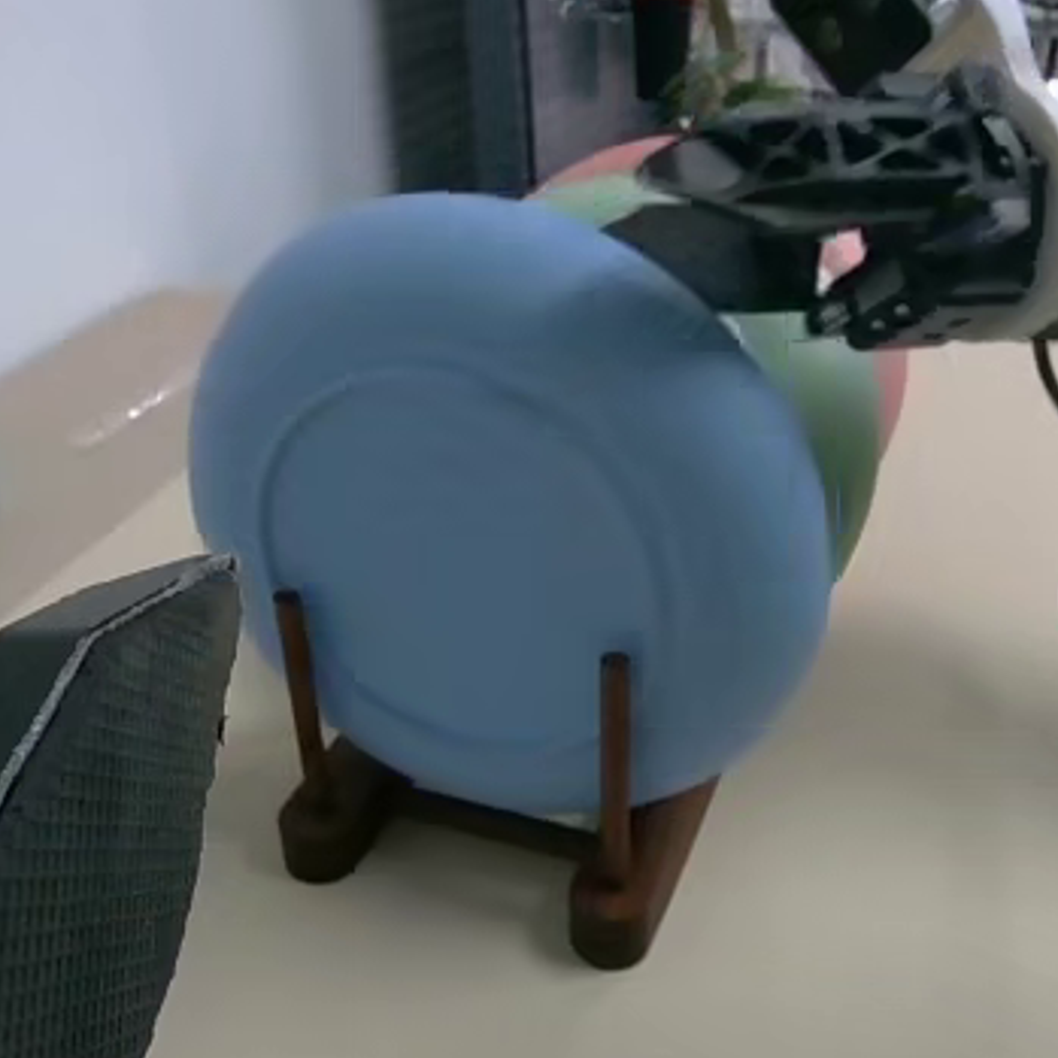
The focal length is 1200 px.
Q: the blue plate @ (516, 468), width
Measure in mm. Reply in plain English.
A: From the image, the width of the blue plate @ (516, 468) is estimated at 170 millimetres.
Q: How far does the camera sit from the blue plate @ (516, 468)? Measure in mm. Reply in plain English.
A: By my estimate, the blue plate @ (516, 468) is 279 millimetres from the camera.
